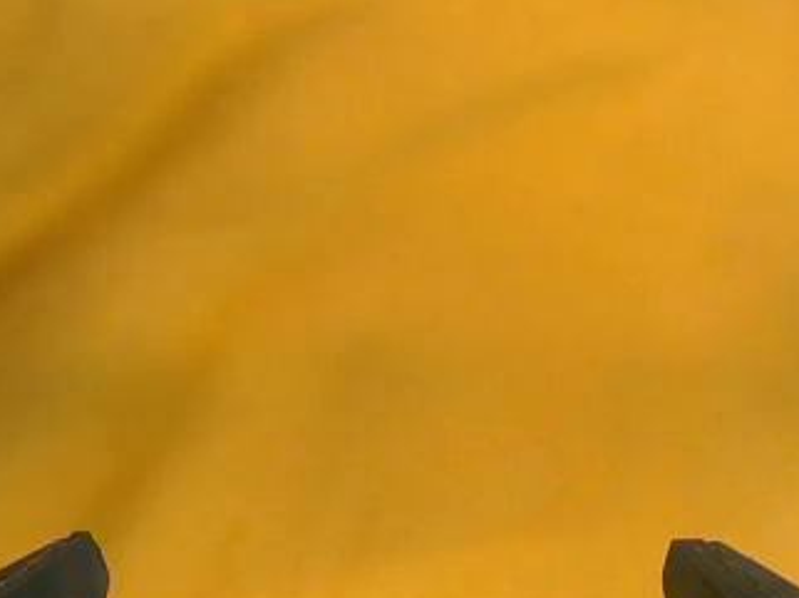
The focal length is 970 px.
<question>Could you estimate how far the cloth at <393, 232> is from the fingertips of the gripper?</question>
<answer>101 millimeters</answer>
